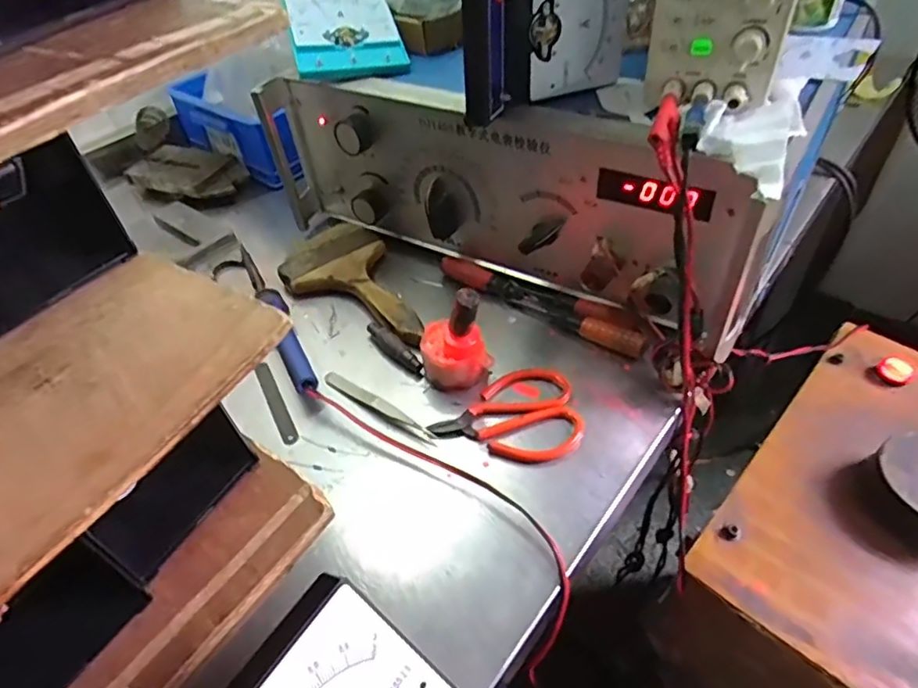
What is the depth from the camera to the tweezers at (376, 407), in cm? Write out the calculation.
Edges: (326, 374), (434, 439)
True size parallel to the image plane ≈ 9.5 cm
Size in the image = √((434 - 326)² + (439 - 374)²) = 126 px
Focal length ≈ 570 px
Depth = focal length · true size / size in the image = 570 · 9.5 / 126 = 43.0 cm
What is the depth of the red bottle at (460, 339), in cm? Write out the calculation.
Edges: (460, 288), (460, 389)
True size parallel to the image plane ≈ 7.5 cm
Size in the image = 389 - 288 = 101 px
Depth = focal length · true size / size in the image = 570 · 7.5 / 101 = 42.3 cm
